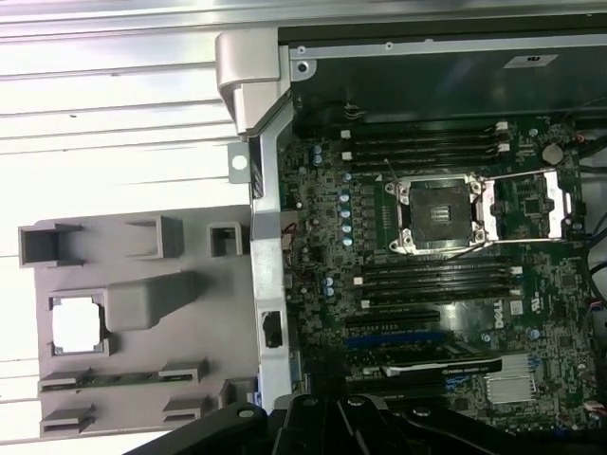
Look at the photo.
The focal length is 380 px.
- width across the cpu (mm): 44
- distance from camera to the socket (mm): 358
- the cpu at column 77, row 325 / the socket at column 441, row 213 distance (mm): 359
